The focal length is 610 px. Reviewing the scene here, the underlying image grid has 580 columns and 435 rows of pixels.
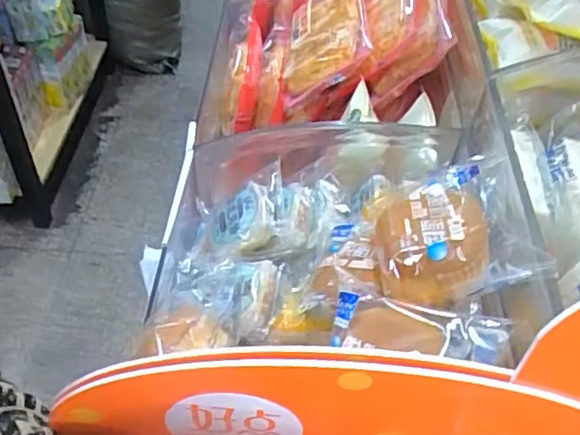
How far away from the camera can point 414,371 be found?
245 millimetres

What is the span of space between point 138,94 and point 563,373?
2.163 m

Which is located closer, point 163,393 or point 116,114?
point 163,393

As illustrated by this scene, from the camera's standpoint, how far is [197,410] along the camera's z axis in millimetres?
275

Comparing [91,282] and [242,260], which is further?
[91,282]

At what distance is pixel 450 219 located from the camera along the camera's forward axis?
1.242 ft

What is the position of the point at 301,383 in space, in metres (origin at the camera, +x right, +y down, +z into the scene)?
(0.005, 0.070, 0.254)

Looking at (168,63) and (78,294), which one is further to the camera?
(168,63)

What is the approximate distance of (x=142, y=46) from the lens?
2245 mm

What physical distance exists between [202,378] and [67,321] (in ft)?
4.611

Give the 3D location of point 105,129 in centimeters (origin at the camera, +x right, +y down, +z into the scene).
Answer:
(-60.7, -28.8, 202.3)

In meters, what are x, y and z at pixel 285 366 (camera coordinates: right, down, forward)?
(-0.002, 0.061, 0.247)

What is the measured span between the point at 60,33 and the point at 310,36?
1.323m

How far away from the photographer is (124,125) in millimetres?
2065

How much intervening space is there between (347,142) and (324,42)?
0.160 meters

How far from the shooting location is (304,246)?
0.507 meters

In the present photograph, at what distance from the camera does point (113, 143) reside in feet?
6.595

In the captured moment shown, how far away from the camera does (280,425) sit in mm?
281

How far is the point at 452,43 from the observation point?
1.919ft

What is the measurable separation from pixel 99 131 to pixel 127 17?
17.32 inches

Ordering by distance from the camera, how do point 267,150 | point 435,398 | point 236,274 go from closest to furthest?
point 435,398, point 236,274, point 267,150

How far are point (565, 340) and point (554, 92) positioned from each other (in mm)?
335

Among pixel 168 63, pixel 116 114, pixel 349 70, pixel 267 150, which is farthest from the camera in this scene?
pixel 168 63
